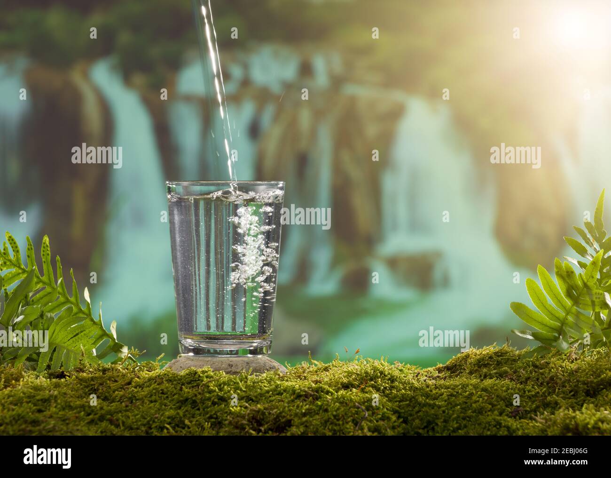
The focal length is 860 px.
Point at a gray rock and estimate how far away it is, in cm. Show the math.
Location: (226, 363)
Endpoints: (168, 363), (285, 369)
Apparent size = sqrt((285 - 168)^2 + (369 - 363)^2) = 117 px
Physical size ≈ 8.2 cm
Distance = focal length * physical size / apparent size = 860 * 8.2 / 117 = 60.3 cm
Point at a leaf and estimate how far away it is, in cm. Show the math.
Location: (534, 318)
Endpoints: (509, 304), (558, 331)
Apparent size = sqrt((558 - 509)^2 + (331 - 304)^2) = 56 px
Physical size ≈ 4.0 cm
Distance = focal length * physical size / apparent size = 860 * 4.0 / 56 = 61.4 cm
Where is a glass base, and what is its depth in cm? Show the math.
Location: (225, 347)
Endpoints: (178, 347), (270, 347)
Apparent size = 270 - 178 = 92 px
Physical size ≈ 6.4 cm
Distance = focal length * physical size / apparent size = 860 * 6.4 / 92 = 59.8 cm
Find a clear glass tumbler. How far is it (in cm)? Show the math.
Location: (225, 264)
Endpoints: (225, 182), (225, 354)
Apparent size = 354 - 182 = 172 px
Physical size ≈ 12.1 cm
Distance = focal length * physical size / apparent size = 860 * 12.1 / 172 = 60.5 cm
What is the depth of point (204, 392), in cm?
54.5
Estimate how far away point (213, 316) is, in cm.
60.0
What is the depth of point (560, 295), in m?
0.617
